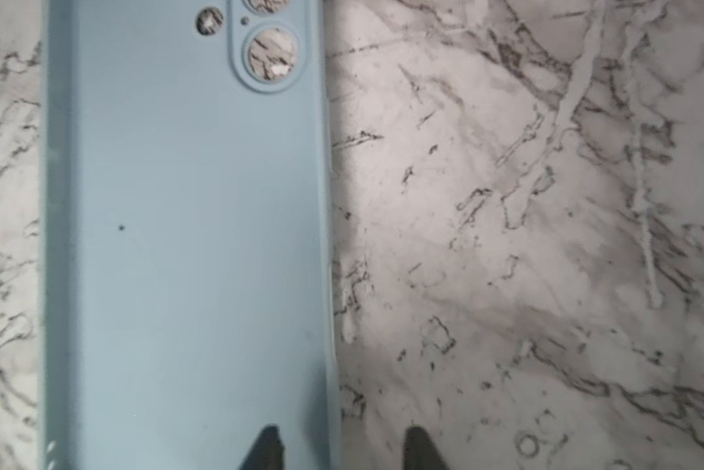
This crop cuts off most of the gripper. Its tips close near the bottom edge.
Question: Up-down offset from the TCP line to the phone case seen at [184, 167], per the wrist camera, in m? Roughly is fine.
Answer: 0.04m up

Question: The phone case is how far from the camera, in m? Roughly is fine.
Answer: 0.12m

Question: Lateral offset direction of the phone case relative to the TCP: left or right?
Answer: left

